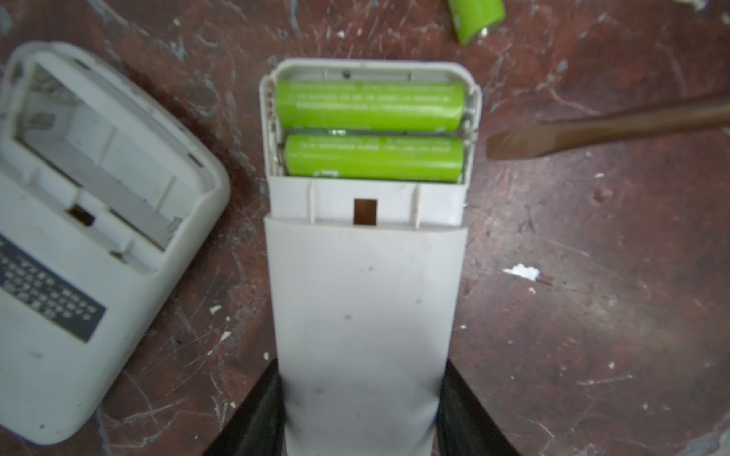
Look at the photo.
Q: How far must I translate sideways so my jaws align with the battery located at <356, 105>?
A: It comes to 0.1 cm to the left.
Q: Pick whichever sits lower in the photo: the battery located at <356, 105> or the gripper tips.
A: The gripper tips are lower in the photo.
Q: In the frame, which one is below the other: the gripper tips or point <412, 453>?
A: Point <412, 453> appears below the gripper tips in the frame.
